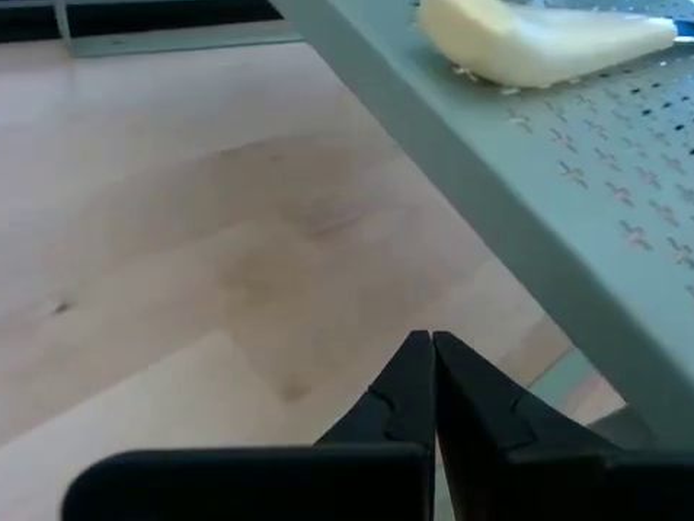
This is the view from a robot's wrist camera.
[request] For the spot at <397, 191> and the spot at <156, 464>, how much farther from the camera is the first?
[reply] 0.267 m.
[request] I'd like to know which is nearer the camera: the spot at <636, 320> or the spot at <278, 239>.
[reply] The spot at <636, 320>.
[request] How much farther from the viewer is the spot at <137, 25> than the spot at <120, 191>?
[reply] 0.074 m.
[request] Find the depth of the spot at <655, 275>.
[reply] 0.073 m.
